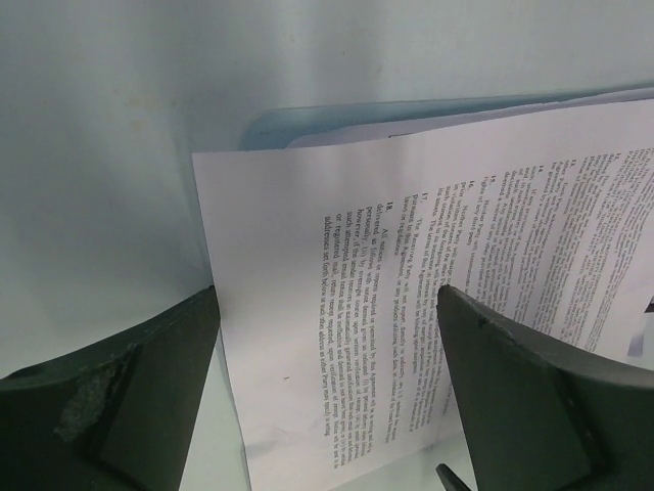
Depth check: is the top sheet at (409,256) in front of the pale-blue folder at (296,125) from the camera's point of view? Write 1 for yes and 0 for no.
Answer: 0
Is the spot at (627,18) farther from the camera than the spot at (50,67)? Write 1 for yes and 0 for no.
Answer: 1
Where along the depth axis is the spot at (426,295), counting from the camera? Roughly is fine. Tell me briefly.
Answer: Estimated at 20 centimetres.
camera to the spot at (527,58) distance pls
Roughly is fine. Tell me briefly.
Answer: Somewhere near 16 centimetres.
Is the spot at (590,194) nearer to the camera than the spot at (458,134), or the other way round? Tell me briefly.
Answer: Going with the spot at (458,134).
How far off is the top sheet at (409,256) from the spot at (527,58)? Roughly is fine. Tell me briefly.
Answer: Somewhere around 9 centimetres.
